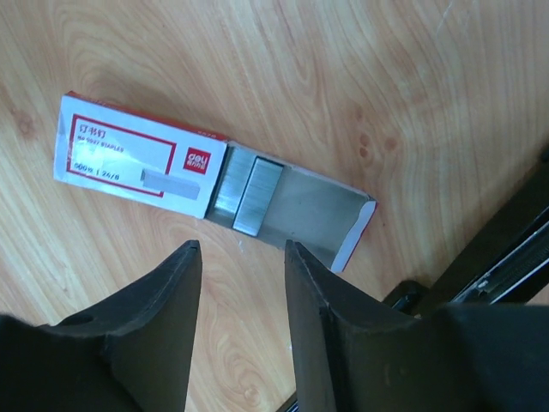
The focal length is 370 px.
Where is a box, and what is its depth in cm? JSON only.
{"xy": [169, 165], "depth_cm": 15.9}
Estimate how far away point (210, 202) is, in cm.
17.1
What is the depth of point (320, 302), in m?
0.08
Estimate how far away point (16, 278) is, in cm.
23.0
